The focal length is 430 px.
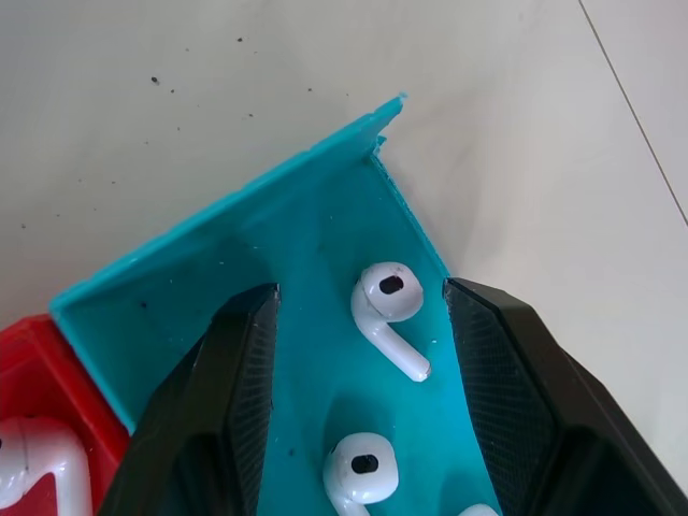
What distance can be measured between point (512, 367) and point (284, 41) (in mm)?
104

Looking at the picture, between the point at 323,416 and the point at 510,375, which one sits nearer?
the point at 510,375

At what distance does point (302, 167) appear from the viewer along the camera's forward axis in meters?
0.086

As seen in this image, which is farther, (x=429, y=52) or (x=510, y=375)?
(x=429, y=52)

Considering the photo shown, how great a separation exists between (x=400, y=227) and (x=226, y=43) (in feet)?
0.230

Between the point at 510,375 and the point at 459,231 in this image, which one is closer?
the point at 510,375

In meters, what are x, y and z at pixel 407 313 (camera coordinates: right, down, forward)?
(0.018, 0.014, 0.106)

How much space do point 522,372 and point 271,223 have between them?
72 mm

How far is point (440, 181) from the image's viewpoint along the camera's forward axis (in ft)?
0.429

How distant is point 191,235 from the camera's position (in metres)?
0.083

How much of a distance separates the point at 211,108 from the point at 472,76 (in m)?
0.082

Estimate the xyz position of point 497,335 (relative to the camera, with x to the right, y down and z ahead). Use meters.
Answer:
(0.028, 0.014, 0.074)

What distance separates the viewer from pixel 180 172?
0.109 meters

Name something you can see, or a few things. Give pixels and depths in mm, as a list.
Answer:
- earbud [386, 312]: 105 mm

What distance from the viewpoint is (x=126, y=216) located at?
10.4 cm

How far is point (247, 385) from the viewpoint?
68mm

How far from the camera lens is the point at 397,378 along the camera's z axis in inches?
4.66

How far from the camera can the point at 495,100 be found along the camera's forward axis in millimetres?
138
